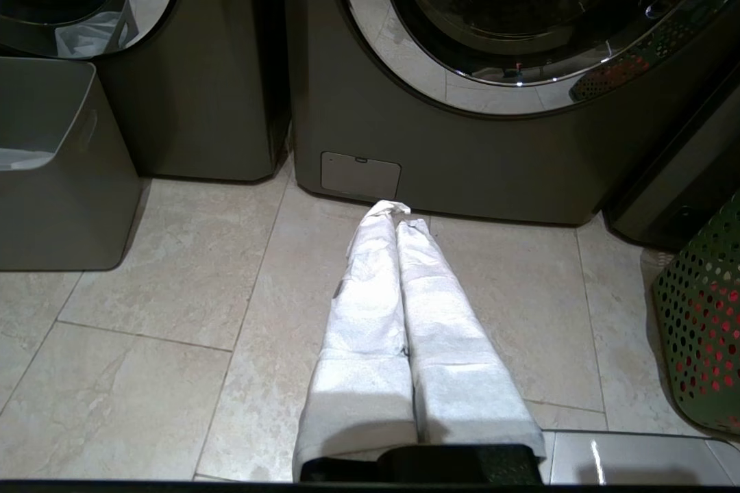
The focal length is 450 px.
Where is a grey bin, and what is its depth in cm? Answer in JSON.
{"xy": [40, 218], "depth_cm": 70.8}
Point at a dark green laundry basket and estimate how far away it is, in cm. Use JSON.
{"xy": [723, 289], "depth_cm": 69.3}
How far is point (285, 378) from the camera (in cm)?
76.8
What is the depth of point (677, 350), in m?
0.79
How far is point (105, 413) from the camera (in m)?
0.71
